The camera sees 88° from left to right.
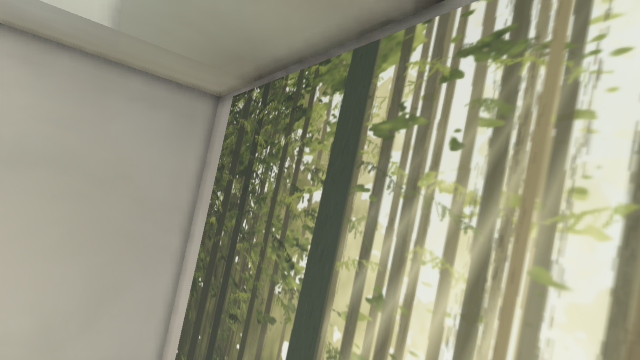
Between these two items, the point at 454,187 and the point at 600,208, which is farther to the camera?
the point at 454,187

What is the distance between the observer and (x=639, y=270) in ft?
0.59

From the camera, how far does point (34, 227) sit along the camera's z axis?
0.85 meters

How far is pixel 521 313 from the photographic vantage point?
22.2 centimetres

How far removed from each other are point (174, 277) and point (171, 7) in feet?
2.65

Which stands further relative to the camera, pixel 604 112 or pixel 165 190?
pixel 165 190

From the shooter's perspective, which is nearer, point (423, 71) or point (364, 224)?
point (423, 71)

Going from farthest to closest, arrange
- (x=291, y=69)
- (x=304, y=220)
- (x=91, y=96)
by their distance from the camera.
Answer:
(x=91, y=96), (x=291, y=69), (x=304, y=220)

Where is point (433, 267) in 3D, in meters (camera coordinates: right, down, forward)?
(0.096, 0.074, 0.283)

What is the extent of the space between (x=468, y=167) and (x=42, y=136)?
1.01m

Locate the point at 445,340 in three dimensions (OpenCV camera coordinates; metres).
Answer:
(0.098, 0.125, 0.262)

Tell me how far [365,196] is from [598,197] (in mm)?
205

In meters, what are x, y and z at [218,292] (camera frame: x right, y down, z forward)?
(-0.203, 0.225, 0.671)

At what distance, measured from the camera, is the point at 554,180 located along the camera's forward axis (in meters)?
0.22

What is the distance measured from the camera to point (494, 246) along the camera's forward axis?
245mm

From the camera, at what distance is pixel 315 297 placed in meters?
0.41

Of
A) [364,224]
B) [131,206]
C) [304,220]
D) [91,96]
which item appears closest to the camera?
[364,224]

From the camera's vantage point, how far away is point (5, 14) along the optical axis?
723 mm

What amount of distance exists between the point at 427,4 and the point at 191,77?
2.354 feet

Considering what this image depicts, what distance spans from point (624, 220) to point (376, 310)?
0.21 meters

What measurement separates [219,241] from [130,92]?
541 mm

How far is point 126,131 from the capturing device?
3.103 ft

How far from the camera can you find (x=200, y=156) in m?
1.06
